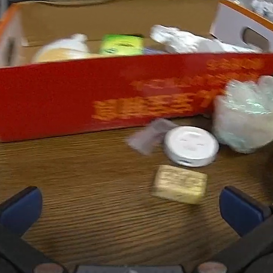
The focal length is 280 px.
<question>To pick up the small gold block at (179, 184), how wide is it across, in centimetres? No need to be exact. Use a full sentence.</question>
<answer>A gripper closing on the small gold block at (179, 184) needs an opening of about 2 centimetres.</answer>
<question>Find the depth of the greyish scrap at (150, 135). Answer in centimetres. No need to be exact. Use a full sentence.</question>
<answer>In camera coordinates, the greyish scrap at (150, 135) has a depth of 24 centimetres.</answer>
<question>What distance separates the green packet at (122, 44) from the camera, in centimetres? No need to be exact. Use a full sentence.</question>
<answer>From the viewpoint of this photo, the green packet at (122, 44) is 34 centimetres away.</answer>
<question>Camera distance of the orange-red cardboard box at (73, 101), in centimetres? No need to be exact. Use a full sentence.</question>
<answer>The distance from the camera to the orange-red cardboard box at (73, 101) is 22 centimetres.</answer>
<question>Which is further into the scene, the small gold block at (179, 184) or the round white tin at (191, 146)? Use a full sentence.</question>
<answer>Comparing the round white tin at (191, 146) and the small gold block at (179, 184), the more distant object is the round white tin.</answer>
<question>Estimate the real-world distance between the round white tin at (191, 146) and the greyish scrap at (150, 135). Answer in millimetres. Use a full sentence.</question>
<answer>From the round white tin at (191, 146) to the greyish scrap at (150, 135) it is 38 millimetres.</answer>
